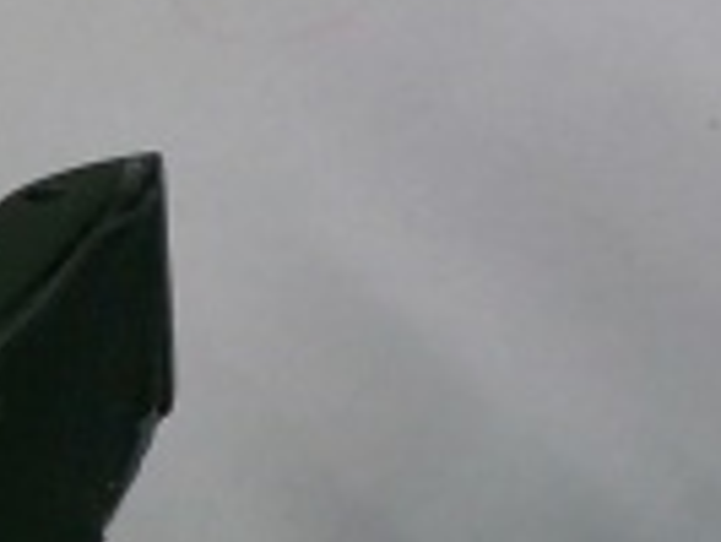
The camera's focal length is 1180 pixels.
Nearer to camera: the spot at (387, 18), or the spot at (712, 495)?
(a) the spot at (712, 495)
(b) the spot at (387, 18)
Answer:
a
From the camera's point of view, how much farther is the spot at (393, 262) than the spot at (599, 506)?
(a) 1.2 cm
(b) 0.6 cm
(c) 0.3 cm
(d) 2.4 cm
Answer:
d
Find the distance between the spot at (474, 127) and the spot at (393, 262).
(a) 2.5 cm
(b) 3.9 cm
(c) 6.1 cm
(d) 9.4 cm
Answer:
a
When you look at this picture and think about how far things are from the camera, which would you say is nearer, the spot at (474, 127) or the spot at (609, 355)?
(a) the spot at (474, 127)
(b) the spot at (609, 355)
Answer:
b
How far is the spot at (609, 355) away from the spot at (387, 18)?
(a) 4.5 cm
(b) 6.9 cm
Answer:
b
Is the spot at (691, 262) nearer than 9 cm to the camera or not?
(a) No
(b) Yes
Answer:
a
Compute the norm of the vector from the spot at (712, 495) to the spot at (599, 506). Use centimeters.
Answer:
1.3 cm.
